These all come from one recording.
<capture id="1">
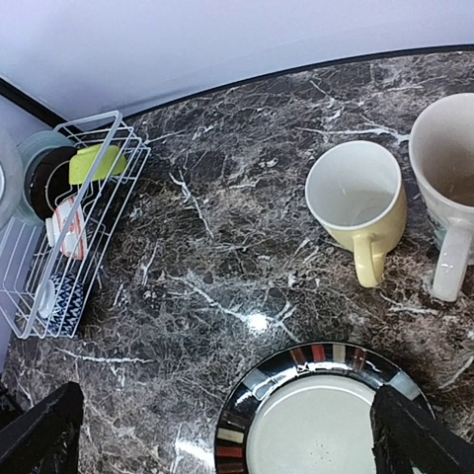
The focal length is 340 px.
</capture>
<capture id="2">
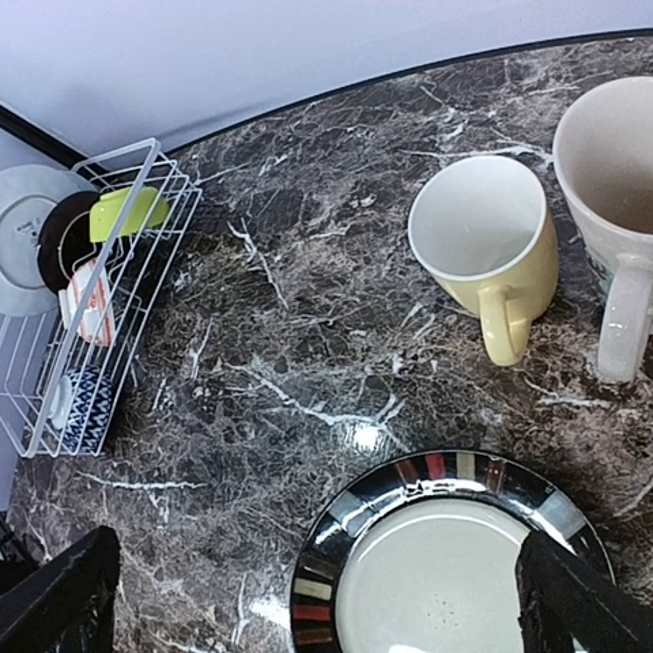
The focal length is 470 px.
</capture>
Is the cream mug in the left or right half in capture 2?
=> right
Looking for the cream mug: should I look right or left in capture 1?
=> right
